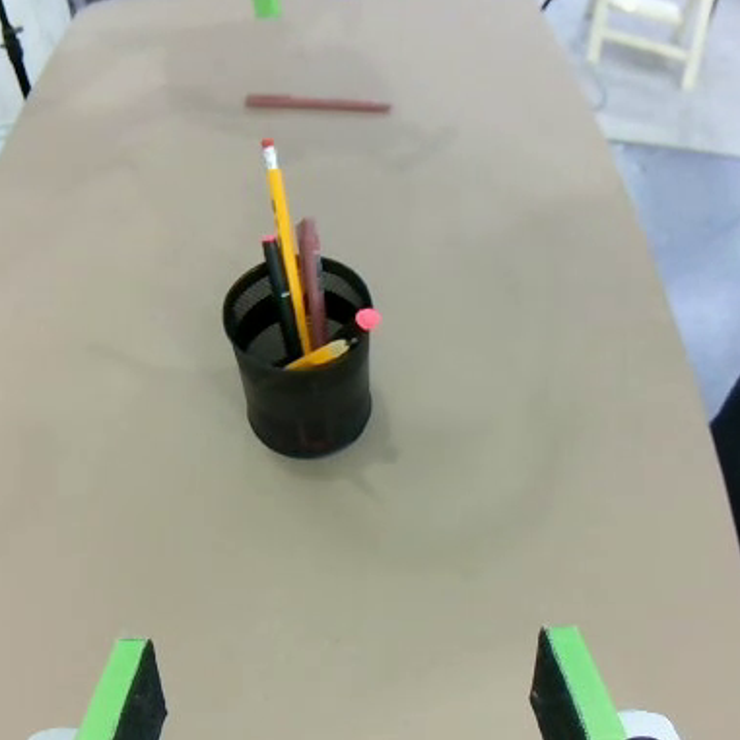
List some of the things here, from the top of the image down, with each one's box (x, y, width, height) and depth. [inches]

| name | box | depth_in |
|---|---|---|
| brown marker | [297, 218, 31, 130] | 14.4 |
| black pen | [262, 237, 41, 124] | 15.0 |
| black mesh pencil cup | [223, 258, 150, 200] | 15.9 |
| black pen | [334, 307, 47, 37] | 14.2 |
| yellow pencil | [286, 340, 66, 29] | 14.2 |

